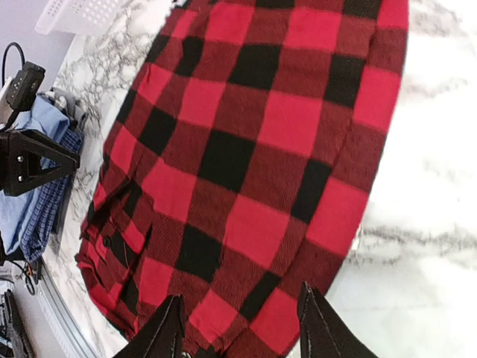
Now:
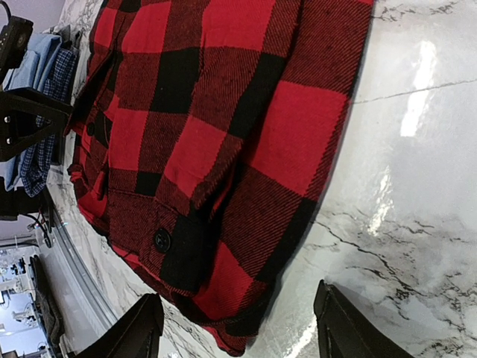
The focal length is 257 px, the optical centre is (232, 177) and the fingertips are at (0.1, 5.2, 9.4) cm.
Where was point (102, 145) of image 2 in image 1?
[122, 265]
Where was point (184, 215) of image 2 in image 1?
[204, 349]
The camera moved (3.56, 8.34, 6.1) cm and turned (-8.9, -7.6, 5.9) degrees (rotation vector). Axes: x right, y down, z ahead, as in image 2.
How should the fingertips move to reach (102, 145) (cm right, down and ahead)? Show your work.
In image 1: (122, 265)
Lens distortion: too large to triangulate
Depth by eye ≈ 19.0 cm
Right of the camera ≈ -10.6 cm
Down from the camera ≈ -2.6 cm
From the fingertips = (right, down, depth) - fingertips = (-10.6, -2.6, 19.0) - (0.1, 5.2, 9.4) = (-10.7, -7.8, 9.6) cm
If I closed now, would that point be between the fingertips? no
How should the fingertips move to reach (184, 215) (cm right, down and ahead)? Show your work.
In image 1: (204, 349)
Lens distortion: too large to triangulate
Depth by eye ≈ 11.7 cm
Right of the camera = (x - centre x) × depth / focal length = (184 - 232) × 11.7 / 257 = -2.2 cm
Down from the camera = (y - centre y) × depth / focal length = (215 - 177) × 11.7 / 257 = 1.7 cm
From the fingertips = (right, down, depth) - fingertips = (-2.2, 1.7, 11.7) - (0.1, 5.2, 9.4) = (-2.3, -3.5, 2.3) cm
If I closed now, would that point be between the fingertips? no
